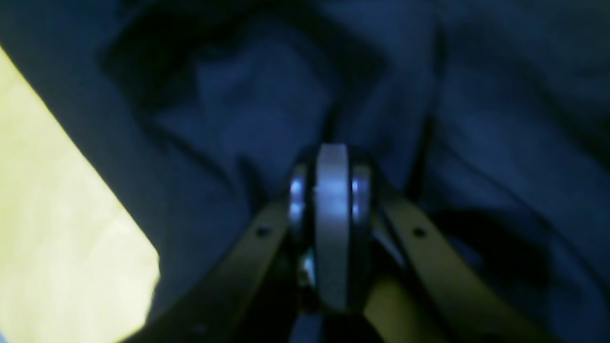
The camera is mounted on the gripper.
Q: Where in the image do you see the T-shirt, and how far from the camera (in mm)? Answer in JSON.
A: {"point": [525, 146], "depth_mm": 124}
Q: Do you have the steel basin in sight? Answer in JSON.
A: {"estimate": false}
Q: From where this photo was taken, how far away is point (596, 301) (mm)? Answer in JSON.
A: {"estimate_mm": 115}
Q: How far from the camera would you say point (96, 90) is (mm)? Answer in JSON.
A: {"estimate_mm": 178}
